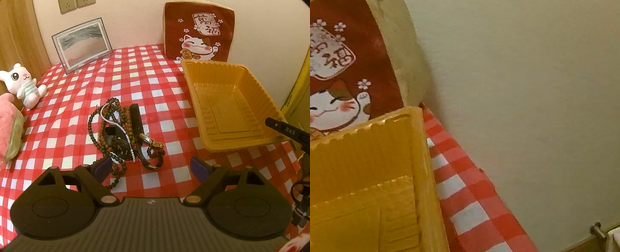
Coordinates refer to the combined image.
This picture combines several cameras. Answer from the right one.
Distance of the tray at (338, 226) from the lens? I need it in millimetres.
278

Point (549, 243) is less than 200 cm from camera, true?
Yes

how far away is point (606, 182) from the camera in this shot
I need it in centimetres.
99.5

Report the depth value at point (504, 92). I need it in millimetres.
772

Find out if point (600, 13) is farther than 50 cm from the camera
Yes

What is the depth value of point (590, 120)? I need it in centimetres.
88.5

